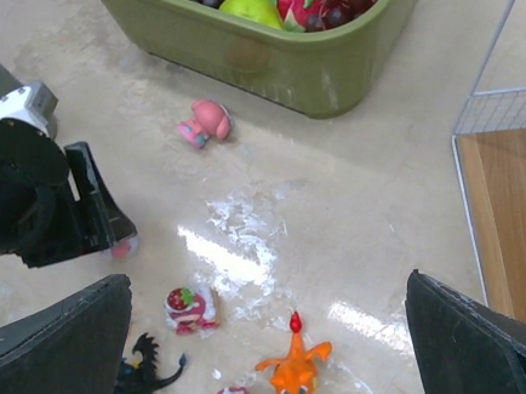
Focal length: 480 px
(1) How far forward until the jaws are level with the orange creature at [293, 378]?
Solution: The orange creature at [293, 378]: 83 mm.
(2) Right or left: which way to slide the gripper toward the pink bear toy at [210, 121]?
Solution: Left, I think.
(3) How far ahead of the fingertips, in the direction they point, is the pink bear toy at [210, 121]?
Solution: About 360 mm, forward only.
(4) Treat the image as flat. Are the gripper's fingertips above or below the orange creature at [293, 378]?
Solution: The gripper's fingertips appear above the orange creature at [293, 378] in the image.
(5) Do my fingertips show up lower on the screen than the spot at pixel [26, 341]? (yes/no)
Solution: No.
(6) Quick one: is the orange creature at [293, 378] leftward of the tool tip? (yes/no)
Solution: No.
